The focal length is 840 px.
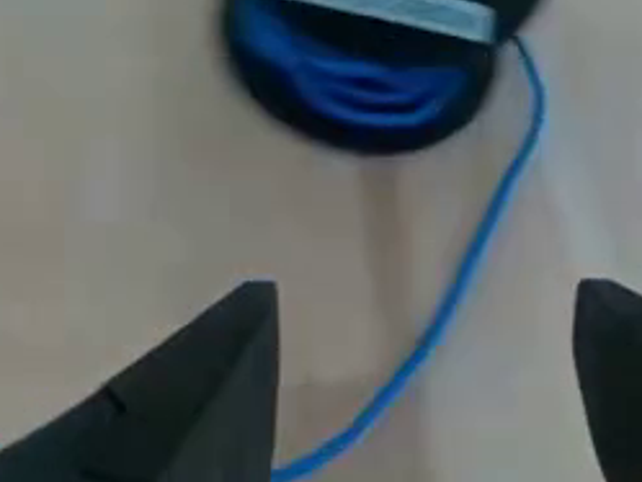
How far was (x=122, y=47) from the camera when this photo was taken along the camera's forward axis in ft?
0.580

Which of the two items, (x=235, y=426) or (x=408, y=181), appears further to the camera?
(x=408, y=181)

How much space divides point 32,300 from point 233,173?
4.5 cm

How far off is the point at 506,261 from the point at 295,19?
0.066m

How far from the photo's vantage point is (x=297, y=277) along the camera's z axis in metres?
0.165

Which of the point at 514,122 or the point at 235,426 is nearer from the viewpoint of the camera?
the point at 235,426

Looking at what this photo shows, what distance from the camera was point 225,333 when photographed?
88 millimetres

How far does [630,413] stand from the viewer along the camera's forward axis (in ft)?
0.293

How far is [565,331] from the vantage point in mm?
170

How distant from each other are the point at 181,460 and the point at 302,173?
0.111 meters

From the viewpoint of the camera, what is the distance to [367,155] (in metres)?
0.177

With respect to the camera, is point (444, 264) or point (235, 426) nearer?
point (235, 426)

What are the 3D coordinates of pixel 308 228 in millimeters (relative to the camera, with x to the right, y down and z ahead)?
(-2, -3, 169)

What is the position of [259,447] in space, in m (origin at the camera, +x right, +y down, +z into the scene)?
(-0.007, 0.023, 0.097)

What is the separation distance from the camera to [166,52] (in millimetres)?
178

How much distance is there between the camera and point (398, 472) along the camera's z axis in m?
0.154
